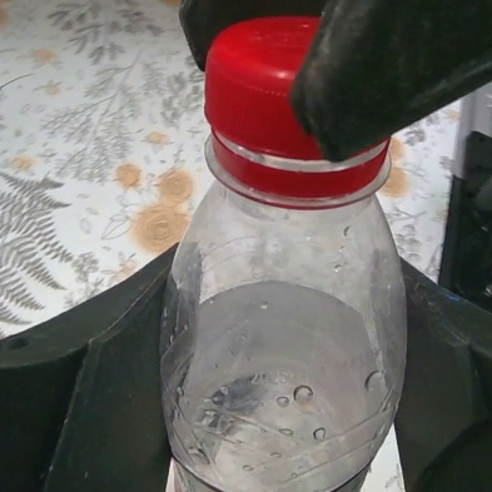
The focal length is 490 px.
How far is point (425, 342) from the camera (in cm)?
9.0
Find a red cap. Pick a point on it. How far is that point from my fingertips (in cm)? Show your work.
Where the fingertips would meet: at (284, 255), depth: about 14.9 cm
Red cap: at (256, 56), depth: about 6.9 cm
Forward = object depth - fingertip depth = 6.9 - 14.9 = -8.0 cm
Right of the fingertips: about -0.3 cm
Down from the fingertips: about -3.8 cm
Total distance = sqrt(forward^2 + right^2 + down^2) = sqrt((-8.0)^2 + (-0.3)^2 + (-3.8)^2) = 8.9 cm
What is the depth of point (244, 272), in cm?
8.9
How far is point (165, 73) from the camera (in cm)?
46.7
